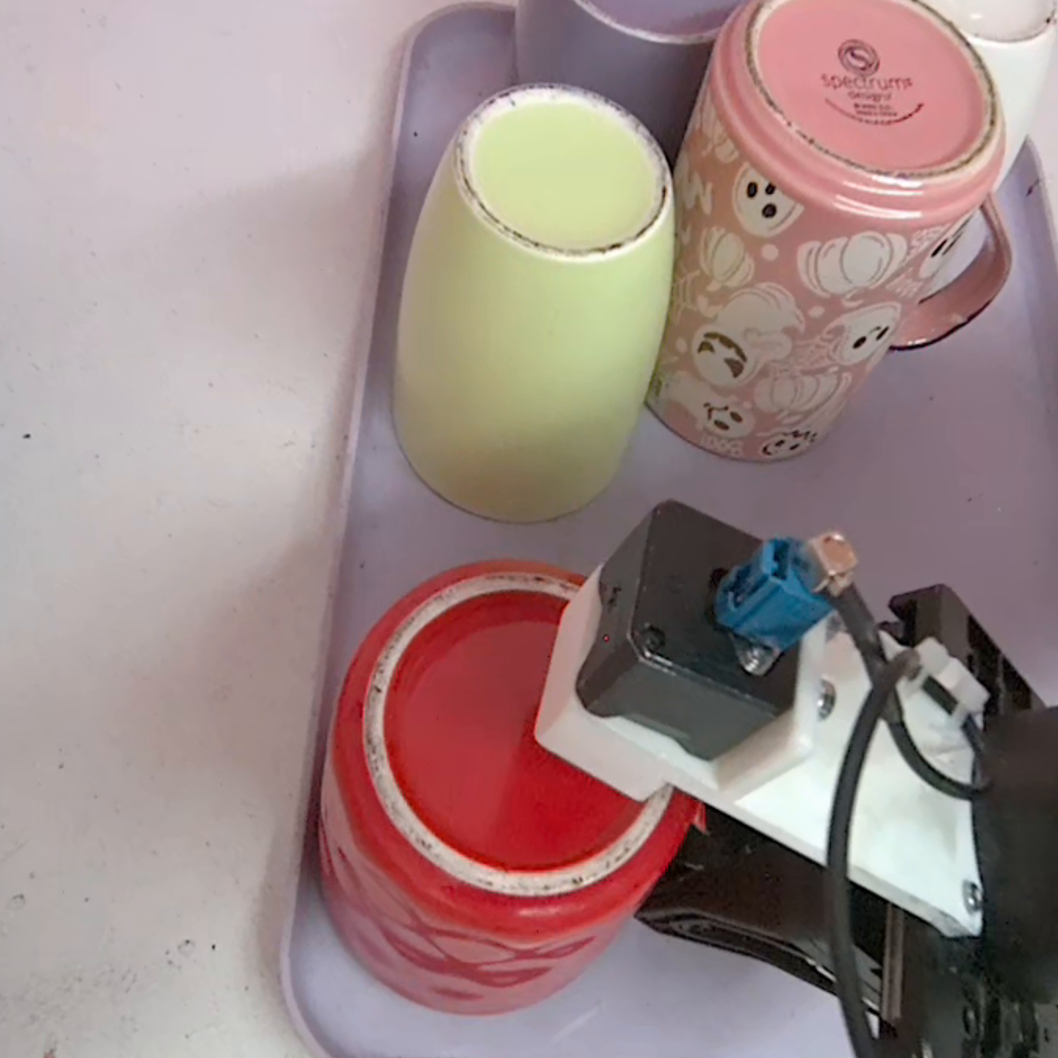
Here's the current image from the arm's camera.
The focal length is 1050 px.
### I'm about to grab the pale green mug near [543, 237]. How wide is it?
2.8 inches

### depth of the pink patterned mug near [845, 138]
11.0 inches

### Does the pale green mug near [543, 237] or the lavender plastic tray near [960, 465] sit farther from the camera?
the lavender plastic tray

